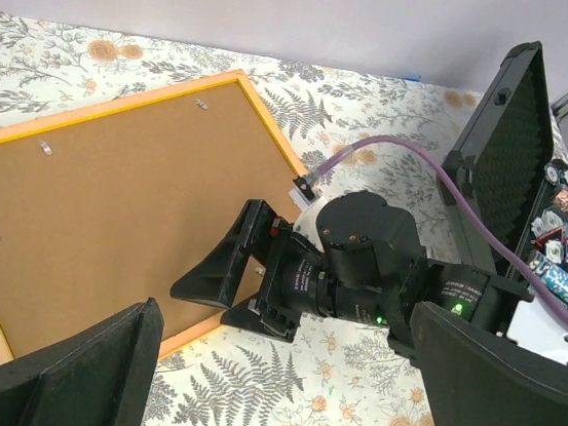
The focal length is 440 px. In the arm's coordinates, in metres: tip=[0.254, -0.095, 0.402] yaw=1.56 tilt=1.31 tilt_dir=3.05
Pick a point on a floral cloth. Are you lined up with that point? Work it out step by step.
Floral cloth: pixel (301, 416)
Spot straight below the gripper: (180, 405)
Error right in the image ≈ 0.142 m
Error up in the image ≈ -0.007 m
Image right, in the arm's axes = (cos(yaw), sin(yaw)) = (cos(1.56), sin(1.56)) = (0.011, 1.000)
Image up, in the arm's axes = (-sin(yaw), cos(yaw)) = (-1.000, 0.011)
Move = error right × image right + error up × image up = 0.142 × (0.011, 1.000) + (-0.007) × (-1.000, 0.011) = (0.009, 0.142) m
Target = tip + move = (0.254, -0.095) + (0.009, 0.142) = (0.263, 0.047) m
Length of the move = √(0.009² + 0.142²) = 0.142 m
Lined up (within 0.02 m)? 0.142 ≥ 0.02, so no
